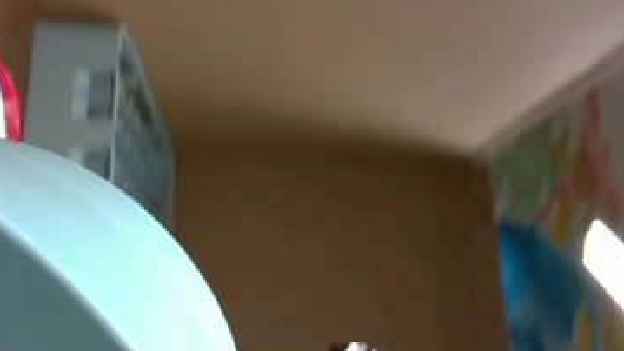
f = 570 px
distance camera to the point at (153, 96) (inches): 33.3
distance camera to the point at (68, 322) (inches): 5.1
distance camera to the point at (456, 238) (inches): 45.6
